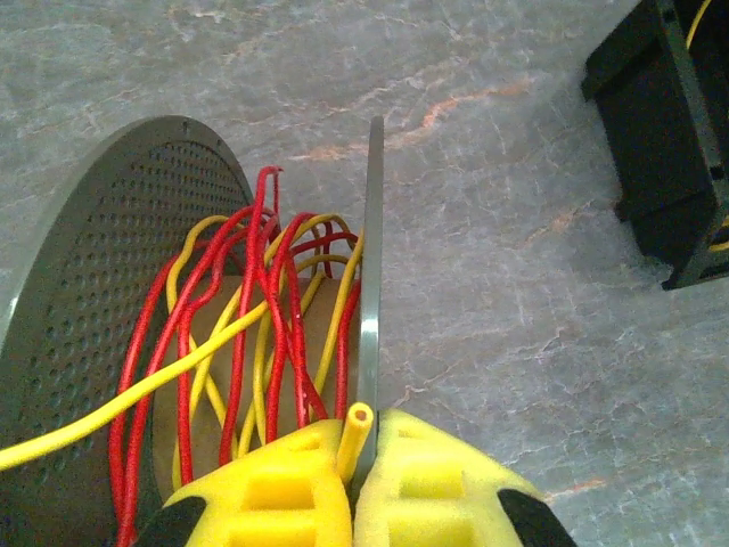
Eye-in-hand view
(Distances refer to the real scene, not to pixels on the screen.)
Measure the straight-line distance from pixel (608,133) to pixel (31,468). No need to be exact. Answer in a sentence.

The estimated distance from pixel (31,468) to pixel (608,133) is 14 in.

In this picture, how far from the camera is pixel (531,157)? No need to be exact. Answer in a sentence.

The picture puts pixel (531,157) at a depth of 12 in.

Camera distance of pixel (608,133)? No need to be exact. Answer in a sentence.

From the lens, pixel (608,133) is about 12 in away.

What's the 3D distance pixel (531,157) to pixel (553,418)? No need to be exact. Answer in a sentence.

Pixel (553,418) lies at a distance from pixel (531,157) of about 7 in.

